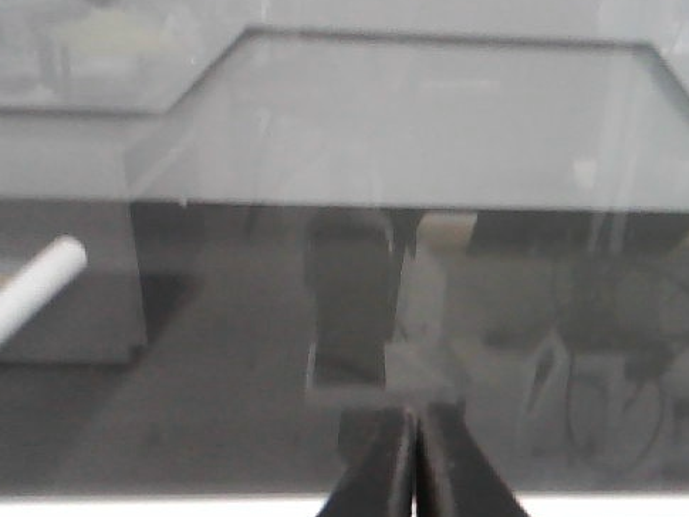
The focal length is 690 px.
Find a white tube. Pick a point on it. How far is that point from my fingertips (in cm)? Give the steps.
Where the fingertips would meet: at (420, 454), depth ≈ 12.0 cm
White tube: at (27, 300), depth ≈ 63.0 cm
Forward = object depth - fingertip depth = 63.0 - 12.0 = 51.0 cm
Right of the fingertips ≈ -35.3 cm
Down from the fingertips ≈ -1.3 cm
Distance = √(forward² + right² + down²) = √(51.0² + (-35.3)² + (-1.3)²) = 62.0 cm
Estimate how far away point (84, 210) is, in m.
0.885
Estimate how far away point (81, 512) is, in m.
0.290
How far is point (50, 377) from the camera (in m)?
0.559
